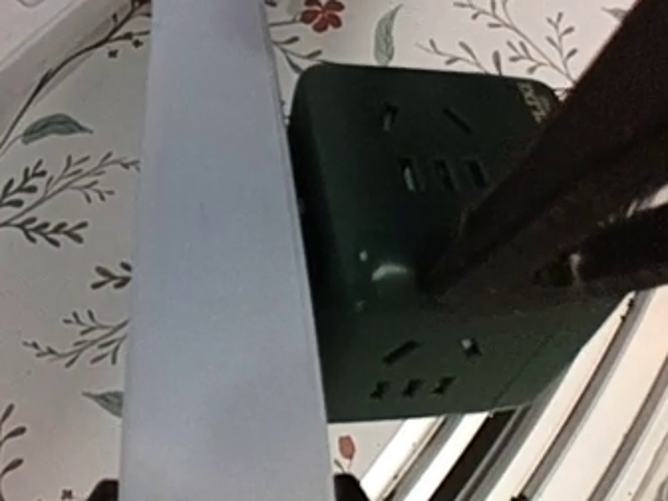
The camera sees the spot at pixel 0,333 at a depth of 21.7 cm.
The estimated depth of the spot at pixel 50,255 from the camera is 22.6 cm.
The distance from the camera to the spot at pixel 488,396 comes out to 12.9 cm.
A straight line from the spot at pixel 336,197 to the spot at pixel 223,281 would be 2.4 cm long.
